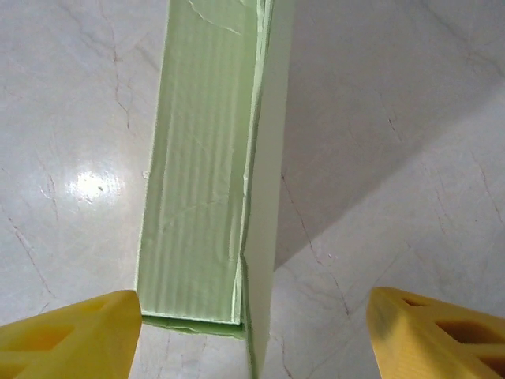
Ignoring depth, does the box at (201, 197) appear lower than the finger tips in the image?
no

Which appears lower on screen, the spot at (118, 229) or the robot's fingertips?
the robot's fingertips

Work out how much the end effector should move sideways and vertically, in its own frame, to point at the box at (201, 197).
left by 1.8 centimeters / up by 2.3 centimeters

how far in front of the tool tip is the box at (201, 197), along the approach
2.8 centimeters

